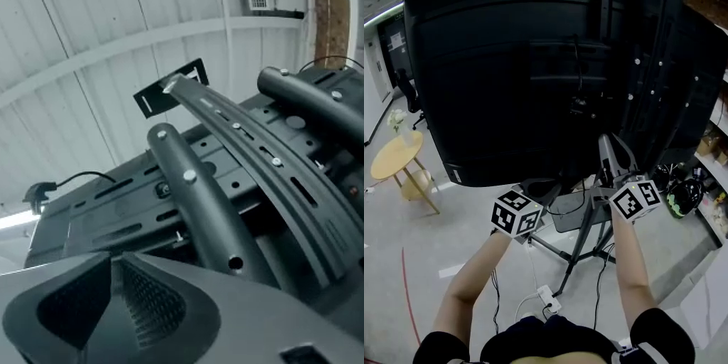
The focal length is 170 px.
Which one is closer up, the point at 197,74 or the point at 42,166?
=> the point at 197,74
How far does the point at 176,160 lie from the point of view of this shot?
=> 168 mm
Estimate the camera's range to the point at 11,154.
=> 1193 mm
Depth estimate for the point at 25,151, please.
=> 1253 mm
